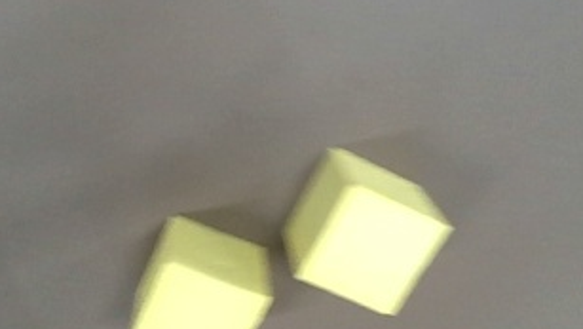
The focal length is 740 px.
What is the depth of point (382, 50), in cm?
42.6
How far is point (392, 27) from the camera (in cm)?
42.2
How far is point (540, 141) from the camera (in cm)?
44.5
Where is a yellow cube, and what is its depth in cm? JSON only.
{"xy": [363, 229], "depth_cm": 39.9}
